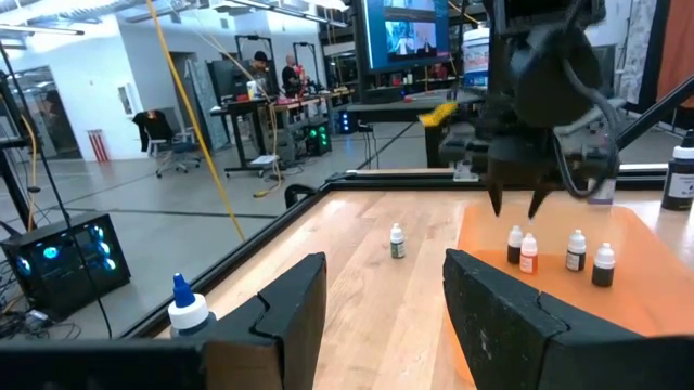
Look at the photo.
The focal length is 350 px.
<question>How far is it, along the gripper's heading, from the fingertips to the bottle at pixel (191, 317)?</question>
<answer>The bottle at pixel (191, 317): 12.5 centimetres.</answer>
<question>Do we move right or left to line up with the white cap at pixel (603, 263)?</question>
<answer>Right, that's it.</answer>
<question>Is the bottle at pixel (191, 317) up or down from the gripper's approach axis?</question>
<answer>It's down.</answer>
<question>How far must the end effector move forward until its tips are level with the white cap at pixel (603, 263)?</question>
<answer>Close to 22.7 centimetres.</answer>
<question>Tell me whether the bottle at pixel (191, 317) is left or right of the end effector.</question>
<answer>Should be left.</answer>
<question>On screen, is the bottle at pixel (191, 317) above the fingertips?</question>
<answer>No.</answer>
